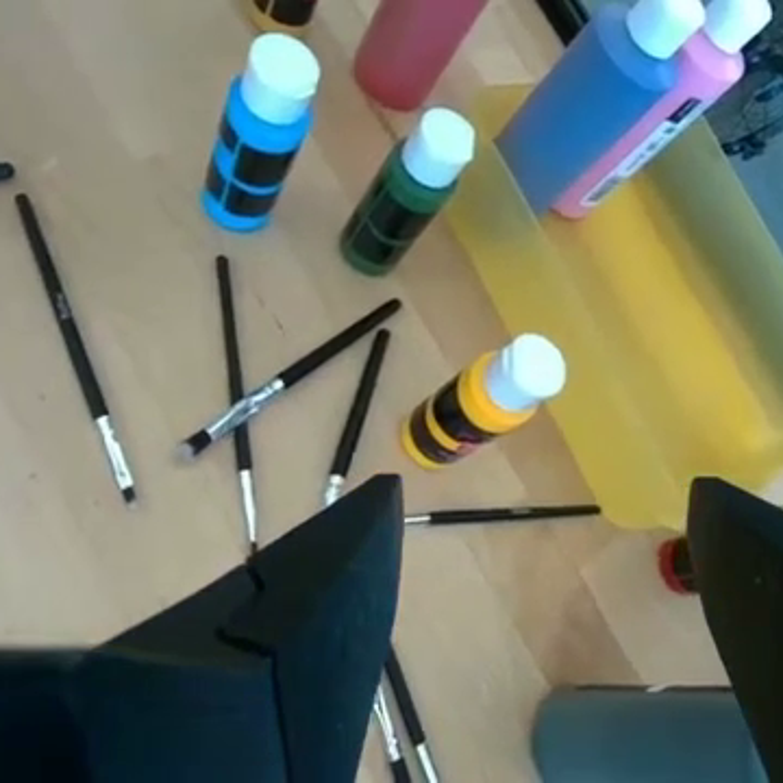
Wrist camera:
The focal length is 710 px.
Input: Which side edge of the frame is the yellow tray @ [712, 392] closest to: left or right?
Output: Right.
Input: From the camera's view, which side of the blue bottle @ [266, 118] should I push, left or right, to slide it away from the green bottle @ [427, 162]?
Output: Right.
Input: Seen from the camera, which direction should I sweep my arm to get from the green bottle @ [427, 162] over to the blue bottle @ [266, 118]: right or left?
Output: Left.
Input: Which has less clearance from the photo's bottom edge, the small yellow paint bottle @ [483, 403] or the blue bottle @ [266, 118]?
Output: The small yellow paint bottle.
Input: If you swept your eyes up from the bottom edge of the picture, which of the small yellow paint bottle @ [483, 403] or the green bottle @ [427, 162] would you come to first?
Output: The small yellow paint bottle.
